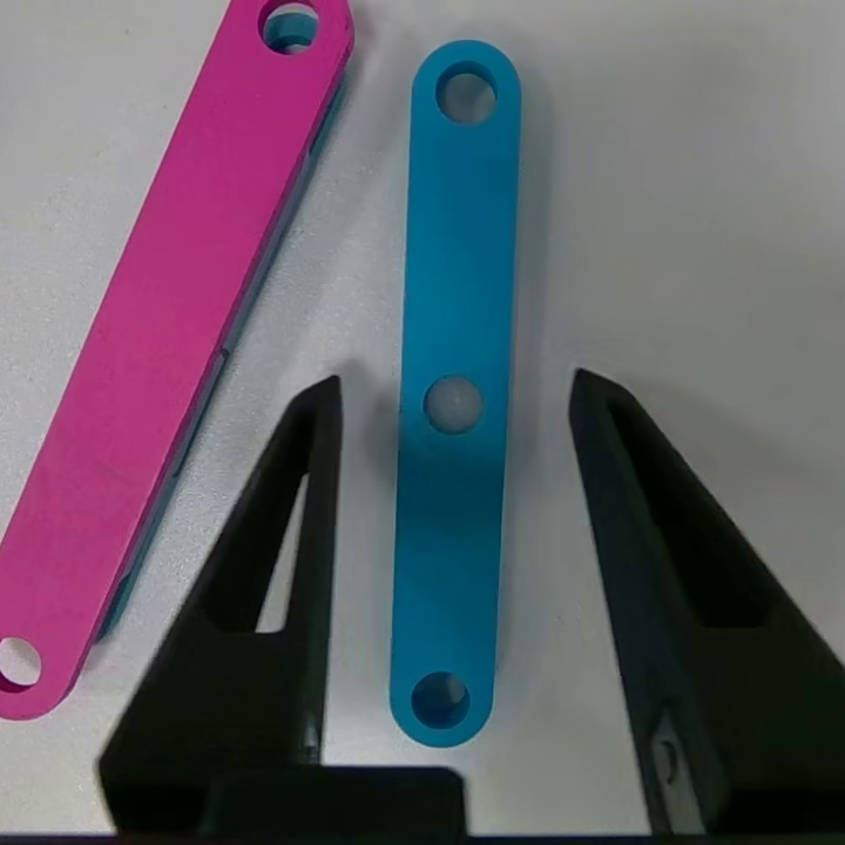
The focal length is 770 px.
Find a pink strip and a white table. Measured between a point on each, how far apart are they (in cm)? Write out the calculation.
Pink strip: at (156, 353), depth: about 12.0 cm
White table: at (816, 293), depth: about 13.1 cm
Offset in the image plane: about 11.1 cm
Depth offset = 13.1 - 12.0 = 1.1 cm
Total distance = sqrt(offset in the image plane^2 + depth offset^2) = sqrt(11.1^2 + 1.1^2) = 11.2 cm
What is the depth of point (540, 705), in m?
0.135
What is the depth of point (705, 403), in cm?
13.2
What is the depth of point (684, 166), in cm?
13.0
